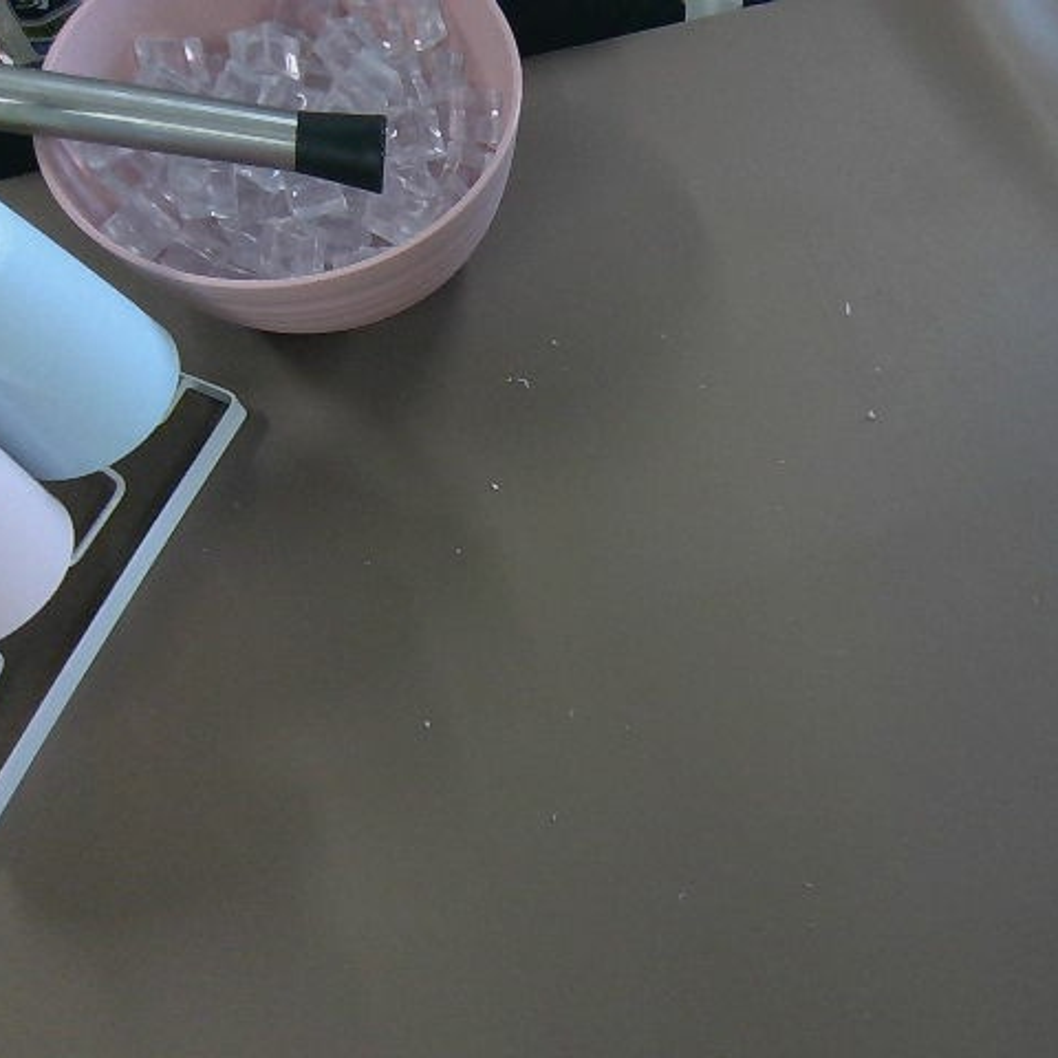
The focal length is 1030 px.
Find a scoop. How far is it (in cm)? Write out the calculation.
Location: (338, 148)
Edge pixels: (174, 153), (182, 94)
Span in pixels = sqrt((182 - 174)**2 + (153 - 94)**2) = 60 px
Real span ~ 2.4 cm
Distance = focal length * real span / span in pixels = 1030 * 2.4 / 60 = 41.2 cm
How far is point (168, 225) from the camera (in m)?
0.441
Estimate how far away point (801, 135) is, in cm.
55.3
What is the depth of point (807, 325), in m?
0.512
